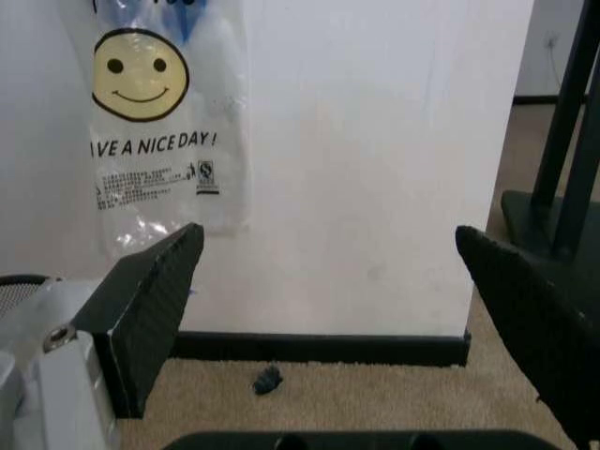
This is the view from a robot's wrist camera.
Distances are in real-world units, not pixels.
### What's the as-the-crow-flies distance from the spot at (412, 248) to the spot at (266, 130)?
Close to 11.1 in.

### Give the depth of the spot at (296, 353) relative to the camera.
23.3 in or so.

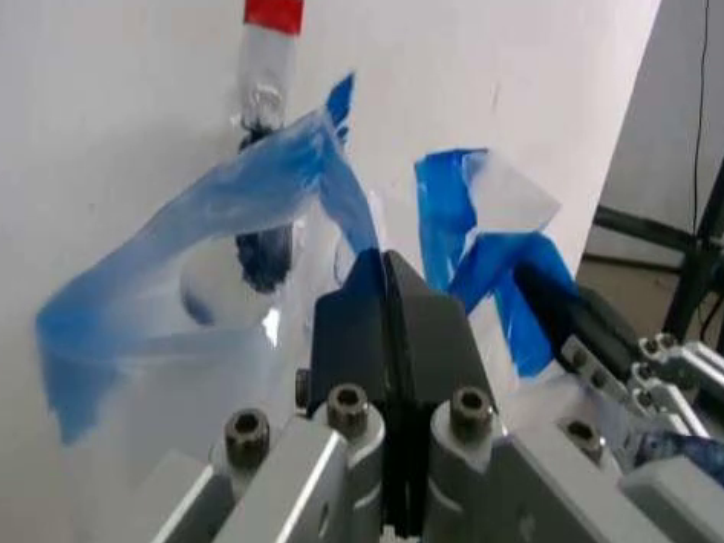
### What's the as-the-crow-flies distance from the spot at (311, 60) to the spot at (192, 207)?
Close to 5.5 in.

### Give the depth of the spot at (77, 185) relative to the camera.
14.0 in or so.

